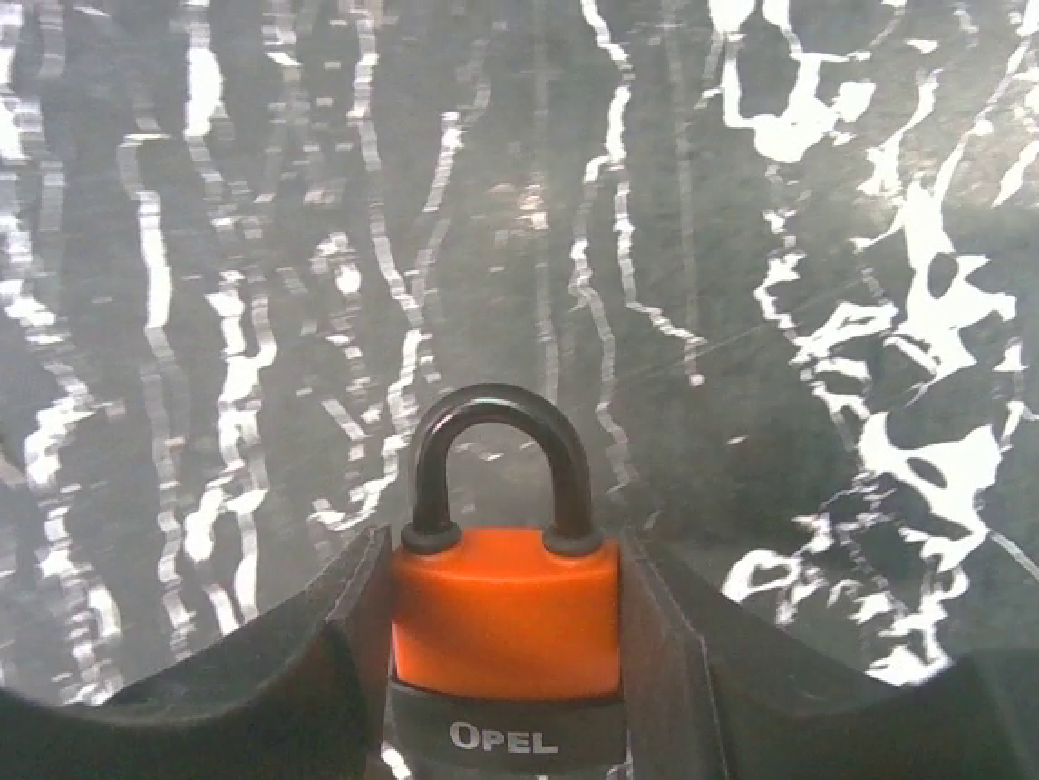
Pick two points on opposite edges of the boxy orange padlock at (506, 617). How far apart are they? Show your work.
Real span ≈ 7.1 cm
Endpoints: (506, 385), (506, 770)
Span in the image = 770 - 385 = 385 px
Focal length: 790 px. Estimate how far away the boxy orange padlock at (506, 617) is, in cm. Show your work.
Distance from the camera = focal length × real span / span in the image = 790 × 7.1 / 385 = 14.6 cm
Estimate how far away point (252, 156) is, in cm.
25.3
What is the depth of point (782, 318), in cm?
18.2
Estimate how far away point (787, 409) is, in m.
0.186
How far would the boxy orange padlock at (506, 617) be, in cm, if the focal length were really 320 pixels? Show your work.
Distance from the camera = focal length × real span / span in the image = 320 × 7.1 / 385 = 5.9 cm
